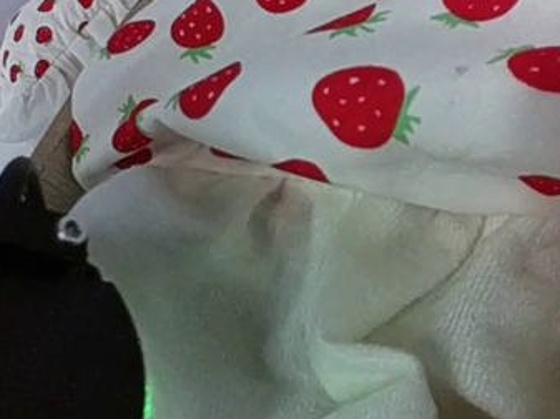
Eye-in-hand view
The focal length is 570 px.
(1) Which is at a greater distance from the camera, pixel [14, 125] or pixel [87, 330]?
Solution: Pixel [14, 125]
(2) How distant is pixel [87, 330] from pixel [336, 162]? Round it.
Solution: 6 cm
(3) What's farther from the viewpoint: pixel [554, 205] or pixel [88, 178]?
Solution: Pixel [88, 178]
(4) Where along the depth axis is pixel [336, 162], counting from the camera? Round it.
Solution: 12 cm
(5) Report the depth value at pixel [351, 283]. Round it.
Solution: 12 cm
